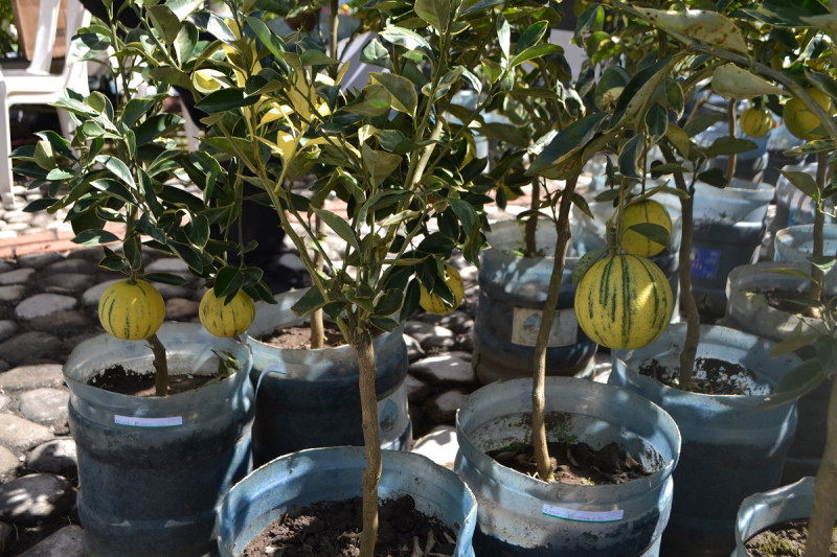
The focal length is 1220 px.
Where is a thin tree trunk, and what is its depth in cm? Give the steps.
Pixel: (544, 337)
Edge pixels: (538, 474), (567, 180)
Size in pixels = √((567 − 538)² + (474 − 180)²) = 295 px
True size ≈ 34.3 cm
Distance = focal length × true size / size in pixels = 1220 × 34.3 / 295 = 141.9 cm
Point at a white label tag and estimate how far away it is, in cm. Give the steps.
Pixel: (583, 514)
Edge pixels: (543, 511), (621, 517)
Size in pixels = √((621 − 543)² + (517 − 511)²) = 78 px
True size ≈ 8.5 cm
Distance = focal length × true size / size in pixels = 1220 × 8.5 / 78 = 132.9 cm
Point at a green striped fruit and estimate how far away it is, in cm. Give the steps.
Pixel: (624, 302)
Edge pixels: (575, 307), (672, 296)
Size in pixels = √((672 − 575)² + (307 − 296)²) = 98 px
True size ≈ 10.0 cm
Distance = focal length × true size / size in pixels = 1220 × 10.0 / 98 = 124.5 cm
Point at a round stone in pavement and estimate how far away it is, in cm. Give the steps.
Pixel: (59, 544)
Edge pixels: (18, 556), (81, 537)
Size in pixels = √((81 − 18)² + (556 − 537)²) = 66 px
True size ≈ 8.8 cm
Distance = focal length × true size / size in pixels = 1220 × 8.8 / 66 = 162.7 cm
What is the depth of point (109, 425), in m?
1.475
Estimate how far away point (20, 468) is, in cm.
179.7
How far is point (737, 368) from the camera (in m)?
1.725
